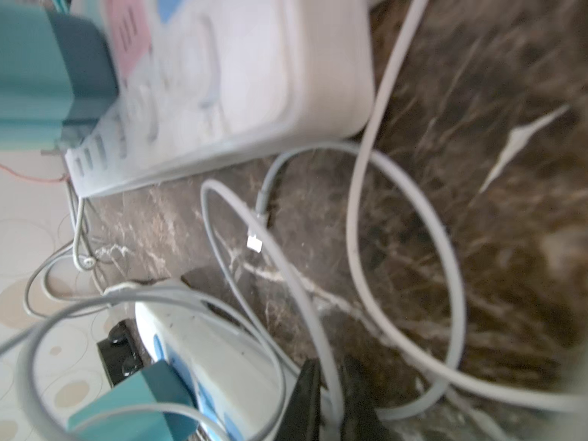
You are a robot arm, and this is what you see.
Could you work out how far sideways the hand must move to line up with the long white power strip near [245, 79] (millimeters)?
left by 18

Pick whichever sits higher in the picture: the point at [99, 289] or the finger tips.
the point at [99, 289]

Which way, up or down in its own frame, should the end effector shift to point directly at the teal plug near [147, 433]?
down

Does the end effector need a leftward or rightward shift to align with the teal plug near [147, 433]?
left

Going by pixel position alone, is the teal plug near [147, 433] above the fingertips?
no

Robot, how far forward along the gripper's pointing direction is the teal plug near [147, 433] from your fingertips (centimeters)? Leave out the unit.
1.4

